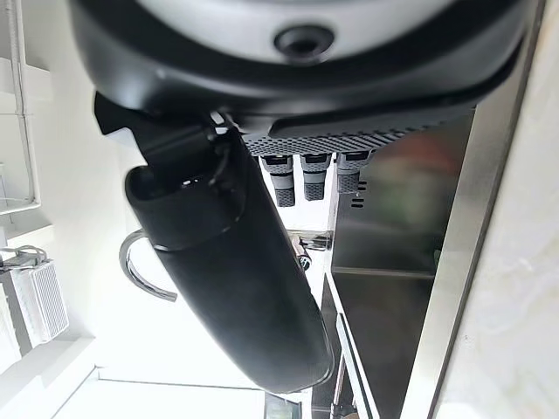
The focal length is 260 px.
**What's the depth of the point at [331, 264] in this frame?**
45.1 cm.

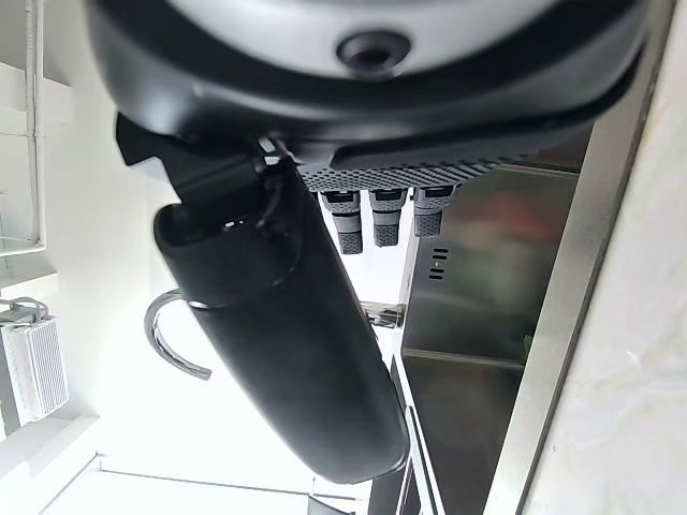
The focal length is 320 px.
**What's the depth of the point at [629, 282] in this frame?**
11.9 cm.

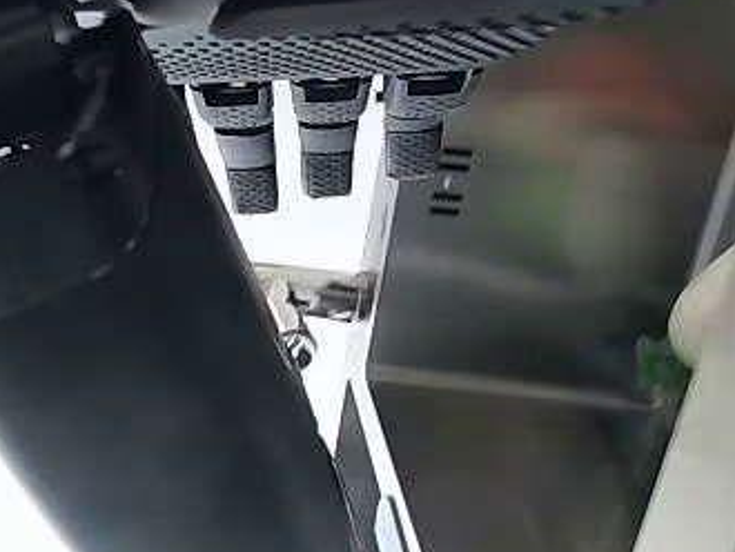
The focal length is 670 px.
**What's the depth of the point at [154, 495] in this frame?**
6.4 cm.

